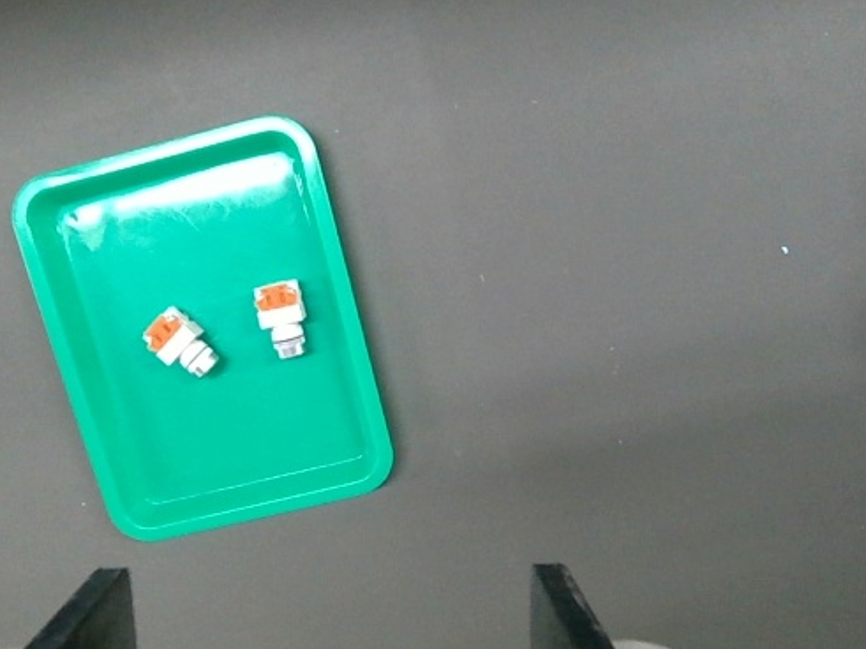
Tell me the width of the tray located at x=186, y=223 in the real world. No need to be exact. Tell me briefly.
26 cm wide.
What depth would a depth sensor at the camera report for the tray located at x=186, y=223? No need to be exact. Tell me briefly.
59 cm.
